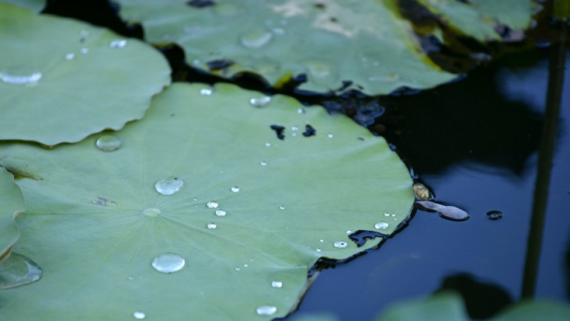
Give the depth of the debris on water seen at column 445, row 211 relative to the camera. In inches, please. Estimated at 26.6 inches.
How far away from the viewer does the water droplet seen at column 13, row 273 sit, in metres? I'd say 0.608 metres.
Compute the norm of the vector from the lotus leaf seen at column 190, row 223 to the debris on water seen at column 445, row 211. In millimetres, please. Straight line: 179 millimetres.
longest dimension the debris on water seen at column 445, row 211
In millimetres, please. Somewhere around 39 millimetres.
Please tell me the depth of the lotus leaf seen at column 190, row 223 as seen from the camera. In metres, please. I'd estimate 0.643 metres.
